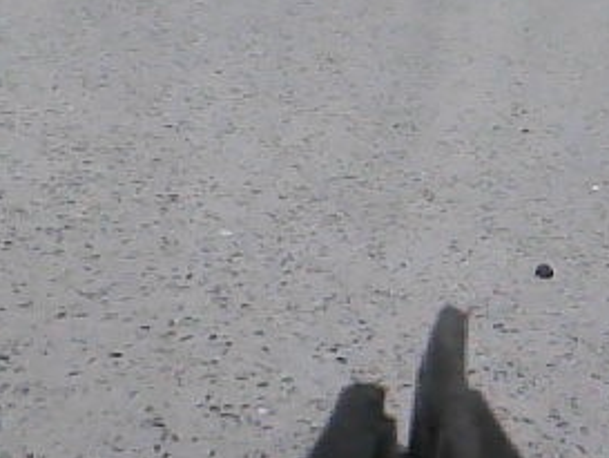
Input: Give the depth of point (384,298) relative to the camera.
A) 0.503m
B) 0.307m
C) 0.188m
Output: B
Input: the depth at point (275,65)?
A) 1.438m
B) 0.828m
C) 0.275m
D) 0.477m
Output: D
Input: How far off is point (373,166) from whoever took this picture?
A) 0.192m
B) 0.391m
C) 0.796m
Output: B
Input: What's the camera's distance to point (404,345)?
A) 0.287m
B) 0.147m
C) 0.562m
D) 0.075m
Output: A
Input: Is point (552,325) less than 0.63m from the camera?
A) Yes
B) No
Output: A
Input: Seen from the camera, which is farther off, point (264,273) or point (291,117)?
A) point (264,273)
B) point (291,117)
Output: B
